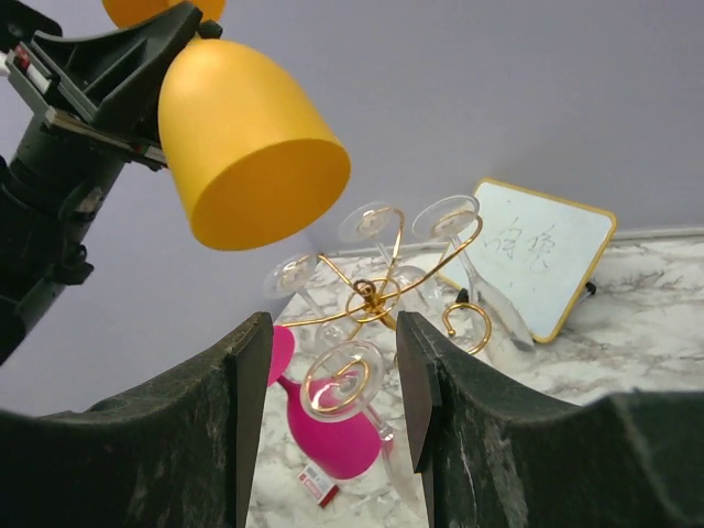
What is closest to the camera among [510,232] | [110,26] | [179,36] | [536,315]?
[179,36]

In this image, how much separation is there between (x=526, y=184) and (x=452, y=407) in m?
0.80

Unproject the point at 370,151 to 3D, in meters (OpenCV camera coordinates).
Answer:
(0.034, -0.243, 0.917)

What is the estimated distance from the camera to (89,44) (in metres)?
0.26

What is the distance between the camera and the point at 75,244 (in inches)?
12.07

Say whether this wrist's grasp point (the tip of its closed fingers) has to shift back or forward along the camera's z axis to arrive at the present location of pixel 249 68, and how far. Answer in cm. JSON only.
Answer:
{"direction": "forward", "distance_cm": 5.1}

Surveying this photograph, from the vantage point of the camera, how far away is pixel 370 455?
1.446ft

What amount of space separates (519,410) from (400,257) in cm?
97.1

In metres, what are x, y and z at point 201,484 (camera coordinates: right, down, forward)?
(-0.027, 0.038, 0.075)

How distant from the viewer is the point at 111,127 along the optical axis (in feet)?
0.80

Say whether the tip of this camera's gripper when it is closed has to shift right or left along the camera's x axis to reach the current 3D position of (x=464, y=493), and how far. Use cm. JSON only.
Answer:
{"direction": "right", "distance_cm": 2.4}

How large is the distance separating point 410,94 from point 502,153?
0.20 metres

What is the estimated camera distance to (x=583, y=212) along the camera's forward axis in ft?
2.11

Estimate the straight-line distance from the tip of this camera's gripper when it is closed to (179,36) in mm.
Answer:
191

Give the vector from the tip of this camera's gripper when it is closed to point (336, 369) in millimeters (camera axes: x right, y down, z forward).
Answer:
(-7, 63, 191)

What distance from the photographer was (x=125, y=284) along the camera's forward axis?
2.795 feet

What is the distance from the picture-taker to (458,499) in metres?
0.07

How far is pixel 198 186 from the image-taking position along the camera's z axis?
178mm

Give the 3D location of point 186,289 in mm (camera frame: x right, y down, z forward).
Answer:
(-368, 52, 948)

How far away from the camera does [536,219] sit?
27.99 inches

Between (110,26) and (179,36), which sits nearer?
(179,36)

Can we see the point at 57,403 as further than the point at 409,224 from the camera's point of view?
No

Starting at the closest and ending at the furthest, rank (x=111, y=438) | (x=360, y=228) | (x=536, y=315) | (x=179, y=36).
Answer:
(x=111, y=438) → (x=179, y=36) → (x=360, y=228) → (x=536, y=315)

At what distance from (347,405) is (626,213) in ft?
2.22

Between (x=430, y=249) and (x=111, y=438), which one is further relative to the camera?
(x=430, y=249)

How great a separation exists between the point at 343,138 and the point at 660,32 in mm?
559

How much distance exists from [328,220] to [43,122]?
2.992 ft
